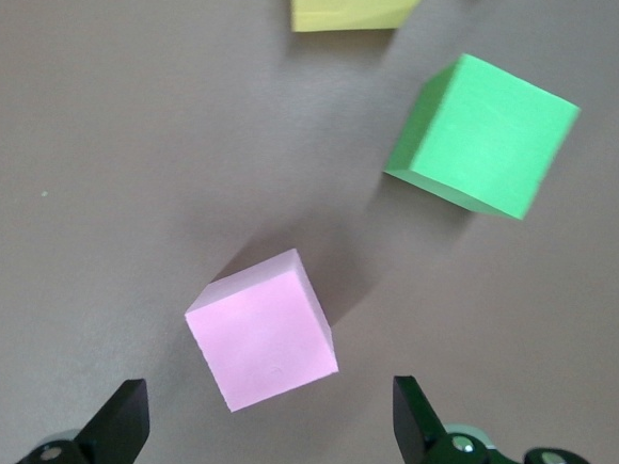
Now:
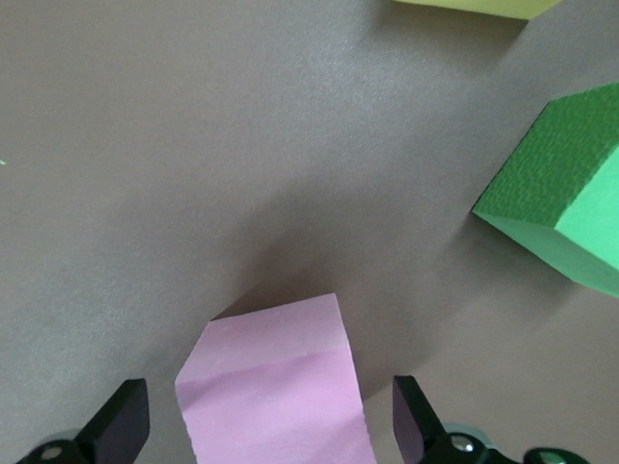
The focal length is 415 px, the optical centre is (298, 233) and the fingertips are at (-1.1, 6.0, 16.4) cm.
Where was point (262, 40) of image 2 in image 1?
[210, 76]
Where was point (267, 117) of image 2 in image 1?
[224, 129]
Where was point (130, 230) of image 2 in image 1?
[142, 227]
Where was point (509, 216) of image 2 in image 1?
[396, 168]
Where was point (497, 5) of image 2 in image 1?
[368, 23]
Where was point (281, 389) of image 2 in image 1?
[256, 307]
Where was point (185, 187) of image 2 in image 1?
[175, 189]
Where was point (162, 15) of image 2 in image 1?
[139, 71]
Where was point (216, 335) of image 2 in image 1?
[212, 288]
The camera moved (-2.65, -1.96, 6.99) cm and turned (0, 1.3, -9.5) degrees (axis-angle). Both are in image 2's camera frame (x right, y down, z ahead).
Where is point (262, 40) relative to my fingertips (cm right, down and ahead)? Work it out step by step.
Same point in image 1: (210, 76)
Lens distortion: small
With the camera's turn undone = (210, 76) rotated by (0, -1.3, 9.5) degrees = (227, 62)
Disparity in x = 227 - 262 = -35 px
Pixels from centre = 227 - 298 = -71 px
Depth = (focal length * move right - pixels from centre * move ahead) / disparity = (415 * (-2.65) - (-71) * 6.99) / (-35) = (-1099.75 - (-496.29)) / (-35) = -603.46 / (-35) = 17.2 cm
Right of the camera = (x - centre x) * depth / focal length = (262 - 298) * 17.2 / 415 = -1.5 cm
Down from the camera = (y - centre y) * depth / focal length = (40 - 233) * 17.2 / 415 = -8.0 cm
From the fingertips = (right, down, depth) - fingertips = (-1.5, -8.0, 17.2) - (-1.1, 6.0, 16.4) = (-0.4, -14.0, 0.8) cm
Is that point where the fingertips would close? no
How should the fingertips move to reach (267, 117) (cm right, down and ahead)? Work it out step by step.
Same point in image 1: (224, 129)
Lens distortion: small
With the camera's turn undone = (224, 129) rotated by (0, -1.3, 9.5) degrees = (233, 117)
Disparity in x = 233 - 267 = -34 px
Pixels from centre = 233 - 298 = -65 px
Depth = (focal length * move right - pixels from centre * move ahead) / disparity = (415 * (-2.65) - (-65) * 6.99) / (-34) = (-1099.75 - (-454.35)) / (-34) = -645.4 / (-34) = 19.0 cm
Right of the camera = (x - centre x) * depth / focal length = (267 - 298) * 19.0 / 415 = -1.4 cm
Down from the camera = (y - centre y) * depth / focal length = (117 - 233) * 19.0 / 415 = -5.3 cm
From the fingertips = (right, down, depth) - fingertips = (-1.4, -5.3, 19.0) - (-1.1, 6.0, 16.4) = (-0.3, -11.3, 2.6) cm
Is that point where the fingertips would close? no
